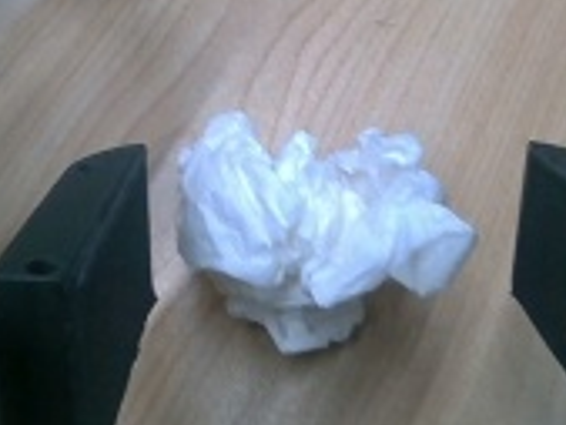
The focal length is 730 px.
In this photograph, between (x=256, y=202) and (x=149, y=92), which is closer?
(x=256, y=202)

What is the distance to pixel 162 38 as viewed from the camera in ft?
0.480

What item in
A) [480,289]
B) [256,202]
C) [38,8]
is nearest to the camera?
[256,202]

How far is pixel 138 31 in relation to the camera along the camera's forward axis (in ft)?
0.481

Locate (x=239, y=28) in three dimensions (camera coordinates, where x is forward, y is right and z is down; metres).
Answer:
(0.149, -0.009, -0.039)

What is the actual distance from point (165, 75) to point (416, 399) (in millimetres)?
76

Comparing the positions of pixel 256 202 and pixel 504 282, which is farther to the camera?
pixel 504 282

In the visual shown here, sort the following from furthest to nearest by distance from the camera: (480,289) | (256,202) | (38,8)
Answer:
(38,8)
(480,289)
(256,202)

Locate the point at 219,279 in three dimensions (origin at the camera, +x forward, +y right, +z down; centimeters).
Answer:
(10.5, -0.9, 0.9)

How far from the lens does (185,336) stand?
4.71 inches

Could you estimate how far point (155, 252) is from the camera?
12.5 cm

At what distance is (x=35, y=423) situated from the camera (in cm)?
7.1

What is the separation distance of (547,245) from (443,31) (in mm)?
74

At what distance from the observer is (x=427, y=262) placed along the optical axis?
0.328 ft

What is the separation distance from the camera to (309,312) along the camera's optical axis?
0.364 feet

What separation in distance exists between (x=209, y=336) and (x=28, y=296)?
0.183 feet

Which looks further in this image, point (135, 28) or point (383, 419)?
point (135, 28)

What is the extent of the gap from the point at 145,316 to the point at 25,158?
0.041 meters

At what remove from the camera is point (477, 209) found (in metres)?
0.134

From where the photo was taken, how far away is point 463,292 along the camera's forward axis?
0.127 metres

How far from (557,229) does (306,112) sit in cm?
6.3

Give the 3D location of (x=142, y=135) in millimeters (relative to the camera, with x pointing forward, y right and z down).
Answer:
(136, -27, -15)
